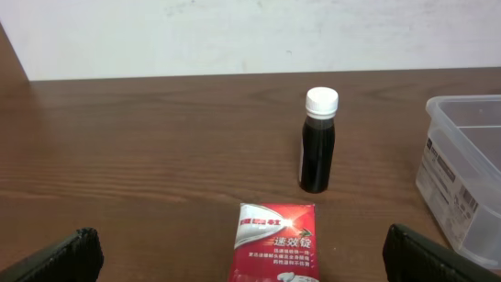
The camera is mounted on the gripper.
Should you shift left or right to be lined up with the container at x=473, y=170? Answer: Right
The gripper must shift which way to line up with the red box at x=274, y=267, left or right? Answer: Right
Is the bottle left or right of the gripper, and by how much? Answer: 83 millimeters to the right
In a straight line, how far is the white cap from the fingertips? Answer: 208 millimeters
What forward advance puts the fingertips level with the white printed sticker at x=448, y=197? Answer: 147 millimeters
